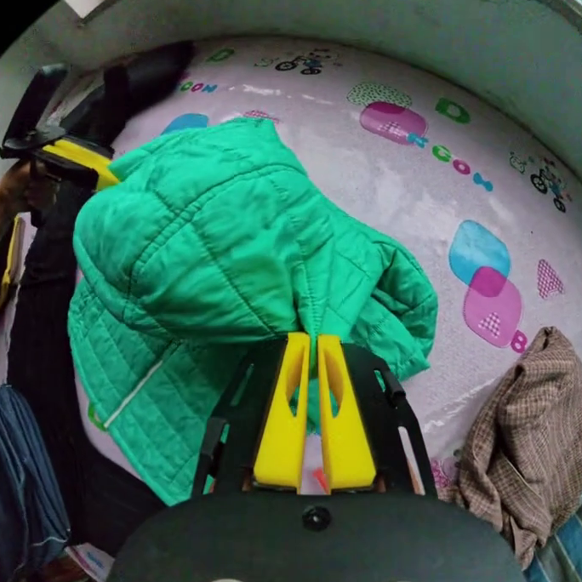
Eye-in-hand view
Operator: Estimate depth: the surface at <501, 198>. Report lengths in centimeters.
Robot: 29.0
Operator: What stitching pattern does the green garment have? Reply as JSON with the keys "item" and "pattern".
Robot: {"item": "green garment", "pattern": "quilted"}
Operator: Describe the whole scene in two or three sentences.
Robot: A gripper with yellow fingertips is at a bright green piece of clothing lying on a pale pink surface printed with colourful shapes, letters and little bicycles. Another black and yellow gripper is at the left edge, by the same garment. More clothes lie around the sides, including a brown checked one on the right and dark blue fabric on the left.
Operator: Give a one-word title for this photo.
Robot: Laundry
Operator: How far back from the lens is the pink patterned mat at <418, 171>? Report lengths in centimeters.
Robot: 31.5
